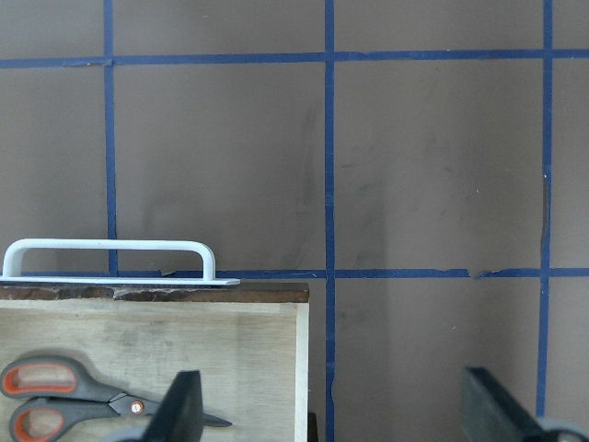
What is the distance that the fingertips are from the white bar handle? In mm, please. -> About 298 mm.
Quick one: fingertip distance to the scissors? In mm, please. -> About 301 mm.
